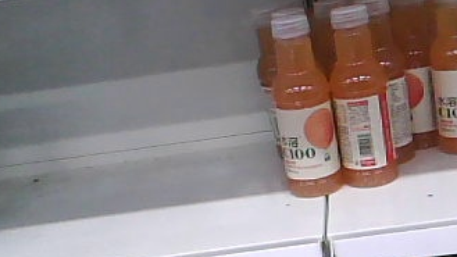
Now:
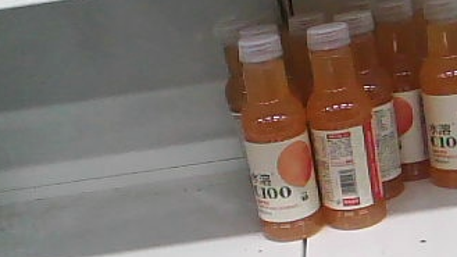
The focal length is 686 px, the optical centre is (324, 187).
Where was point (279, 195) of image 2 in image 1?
[305, 155]
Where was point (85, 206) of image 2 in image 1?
[129, 172]
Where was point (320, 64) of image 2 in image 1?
[342, 41]
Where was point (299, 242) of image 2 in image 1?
[321, 198]
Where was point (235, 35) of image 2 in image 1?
[267, 17]
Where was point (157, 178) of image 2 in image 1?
[193, 149]
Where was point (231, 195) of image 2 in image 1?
[260, 162]
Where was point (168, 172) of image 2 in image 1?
[203, 144]
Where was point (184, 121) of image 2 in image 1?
[217, 97]
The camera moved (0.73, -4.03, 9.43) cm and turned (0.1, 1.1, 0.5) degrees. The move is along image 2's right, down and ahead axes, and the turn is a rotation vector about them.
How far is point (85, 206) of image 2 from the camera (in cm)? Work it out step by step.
Match in image 1: (129, 172)
Lens distortion: small
With the camera's turn undone = (129, 172) rotated by (-0.1, -1.1, -0.5) degrees = (115, 175)
Parallax in y = 175 - 206 = -31 px
Pixels from centre = 175 - 187 = -12 px
Depth = (focal length * move down - pixels from centre * move ahead) / parallax = (686 * (-4.03) - (-12) * 9.43) / (-31) = (-2764.58 - (-113.16)) / (-31) = -2651.42 / (-31) = 85.5 cm
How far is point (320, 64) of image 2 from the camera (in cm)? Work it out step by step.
Match in image 1: (342, 41)
Lens distortion: small
With the camera's turn undone = (342, 41) rotated by (-0.1, -1.1, -0.5) degrees = (328, 42)
Parallax in y = 42 - 64 = -22 px
Pixels from centre = 42 - 187 = -145 px
Depth = (focal length * move down - pixels from centre * move ahead) / parallax = (686 * (-4.03) - (-145) * 9.43) / (-22) = (-2764.58 - (-1367.35)) / (-22) = -1397.23 / (-22) = 63.5 cm
